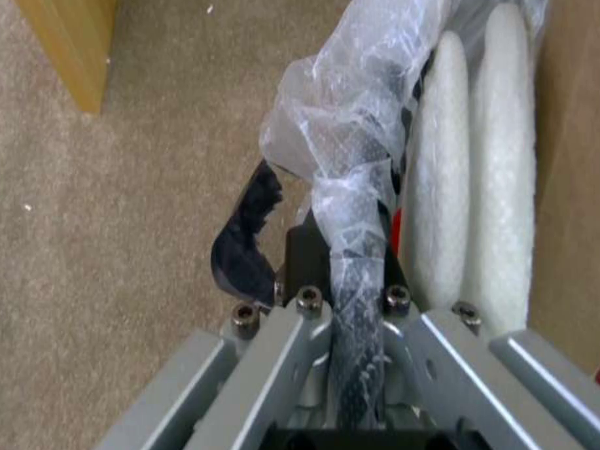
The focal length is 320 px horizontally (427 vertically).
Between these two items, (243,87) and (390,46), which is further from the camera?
(243,87)

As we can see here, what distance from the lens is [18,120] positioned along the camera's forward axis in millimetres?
423

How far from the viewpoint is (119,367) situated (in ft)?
1.209

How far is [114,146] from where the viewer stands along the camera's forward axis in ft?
1.430

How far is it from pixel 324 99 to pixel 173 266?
0.334 m

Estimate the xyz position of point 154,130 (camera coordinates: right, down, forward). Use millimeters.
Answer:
(-208, -101, 453)

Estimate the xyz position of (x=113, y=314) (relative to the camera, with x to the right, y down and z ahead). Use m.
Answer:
(-0.225, 0.082, 0.382)

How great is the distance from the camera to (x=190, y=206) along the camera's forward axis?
43.1cm

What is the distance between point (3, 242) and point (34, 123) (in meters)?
0.127

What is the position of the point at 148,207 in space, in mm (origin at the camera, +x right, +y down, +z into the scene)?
(-201, -17, 421)

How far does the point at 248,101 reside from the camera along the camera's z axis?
0.495m

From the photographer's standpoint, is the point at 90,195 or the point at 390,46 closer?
the point at 390,46

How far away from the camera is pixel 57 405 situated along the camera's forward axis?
0.349m

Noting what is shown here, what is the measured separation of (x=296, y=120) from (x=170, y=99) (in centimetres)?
40.0

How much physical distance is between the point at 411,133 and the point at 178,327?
34.8 centimetres

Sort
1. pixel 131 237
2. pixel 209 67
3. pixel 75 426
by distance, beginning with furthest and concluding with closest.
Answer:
1. pixel 209 67
2. pixel 131 237
3. pixel 75 426

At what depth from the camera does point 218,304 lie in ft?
1.332

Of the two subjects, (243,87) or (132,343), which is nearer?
(132,343)

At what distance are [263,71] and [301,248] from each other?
44.4 cm

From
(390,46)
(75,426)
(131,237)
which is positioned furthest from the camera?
(131,237)

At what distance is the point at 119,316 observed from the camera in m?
0.383

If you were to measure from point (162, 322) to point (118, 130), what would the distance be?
215 millimetres

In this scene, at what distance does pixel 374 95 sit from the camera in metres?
0.126
